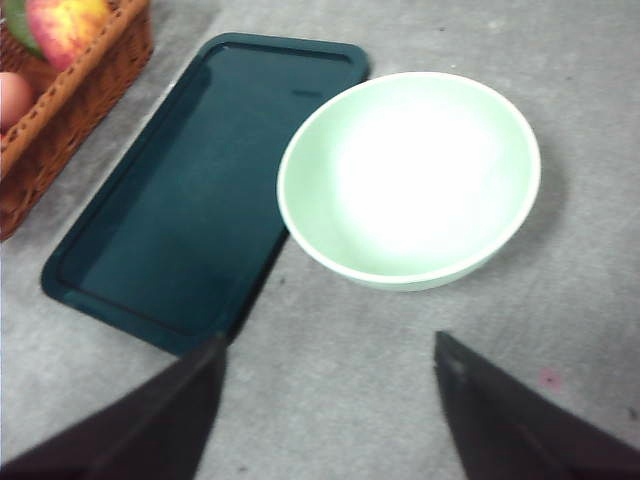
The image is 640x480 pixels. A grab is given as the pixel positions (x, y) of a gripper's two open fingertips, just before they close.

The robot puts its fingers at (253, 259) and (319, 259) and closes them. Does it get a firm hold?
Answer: No

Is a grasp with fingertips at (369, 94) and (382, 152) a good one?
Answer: Yes

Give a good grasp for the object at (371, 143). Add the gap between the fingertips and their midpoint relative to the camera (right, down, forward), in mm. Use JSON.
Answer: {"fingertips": [[443, 160], [550, 131]], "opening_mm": 63, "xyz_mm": [99, -55, 269]}

